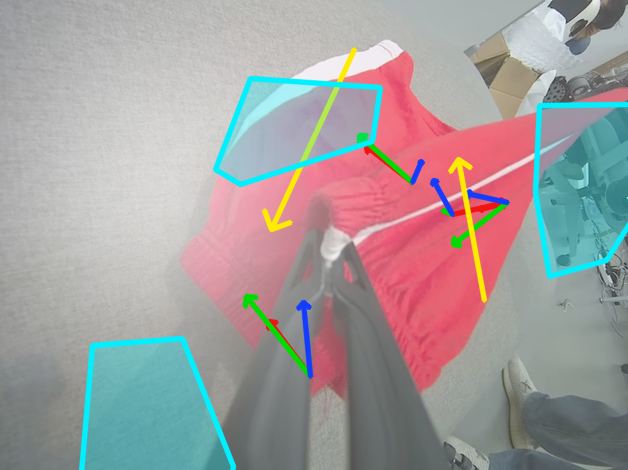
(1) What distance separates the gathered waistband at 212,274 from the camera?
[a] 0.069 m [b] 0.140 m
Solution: b
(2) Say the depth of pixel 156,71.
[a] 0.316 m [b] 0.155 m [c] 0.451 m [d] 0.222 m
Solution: b
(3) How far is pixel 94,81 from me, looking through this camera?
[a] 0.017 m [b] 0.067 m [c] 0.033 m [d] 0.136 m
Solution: d
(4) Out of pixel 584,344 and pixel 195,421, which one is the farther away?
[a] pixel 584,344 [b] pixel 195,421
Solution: a
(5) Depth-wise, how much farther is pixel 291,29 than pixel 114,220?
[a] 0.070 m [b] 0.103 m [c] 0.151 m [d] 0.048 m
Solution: b
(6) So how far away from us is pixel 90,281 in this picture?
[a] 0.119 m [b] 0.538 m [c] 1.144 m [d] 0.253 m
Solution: a
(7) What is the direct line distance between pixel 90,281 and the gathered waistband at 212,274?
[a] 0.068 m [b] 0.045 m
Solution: b
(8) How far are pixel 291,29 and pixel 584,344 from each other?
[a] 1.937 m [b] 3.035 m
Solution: a
